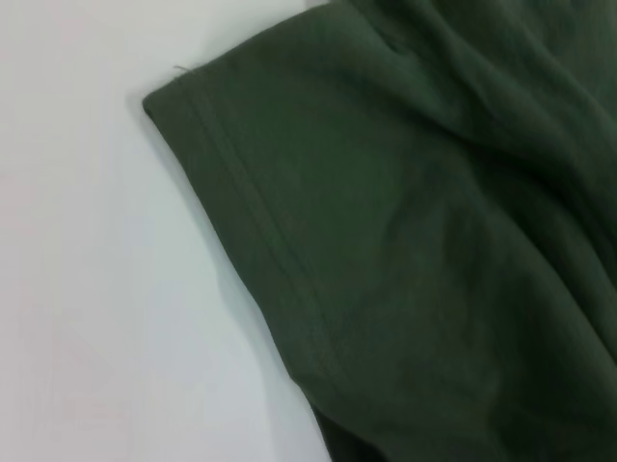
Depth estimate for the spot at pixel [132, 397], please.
Close to 6.8 inches.
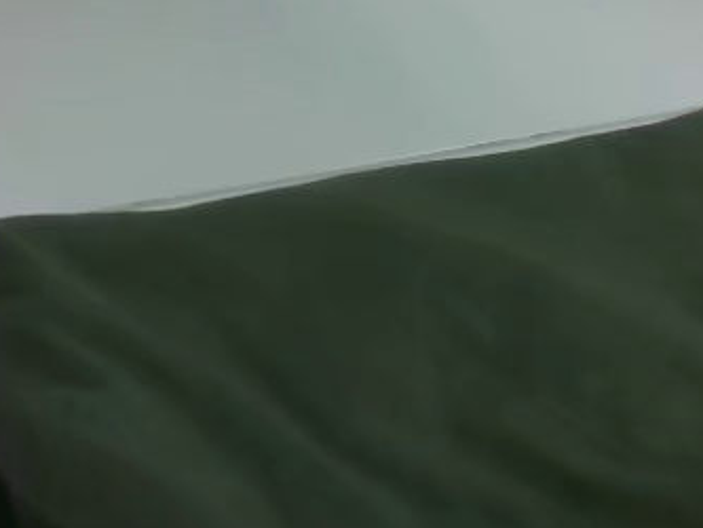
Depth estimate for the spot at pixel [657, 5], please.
Close to 27.9 inches.
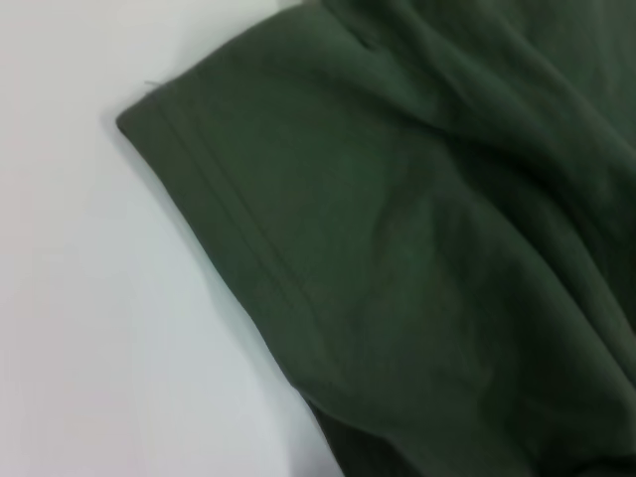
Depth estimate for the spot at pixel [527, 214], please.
Close to 8.1 inches.
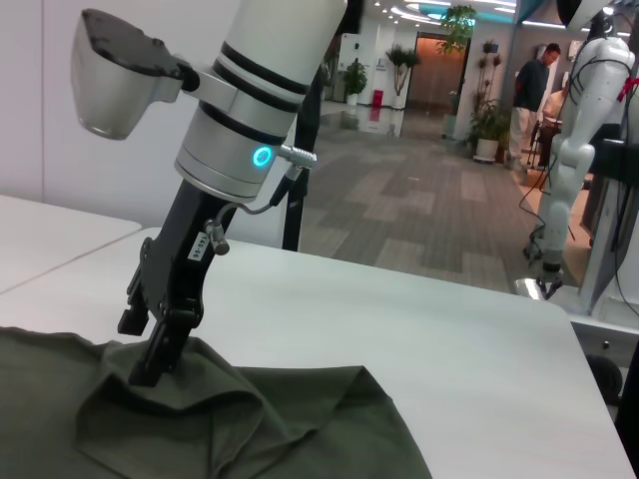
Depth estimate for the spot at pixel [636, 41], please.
Close to 81.1 inches.
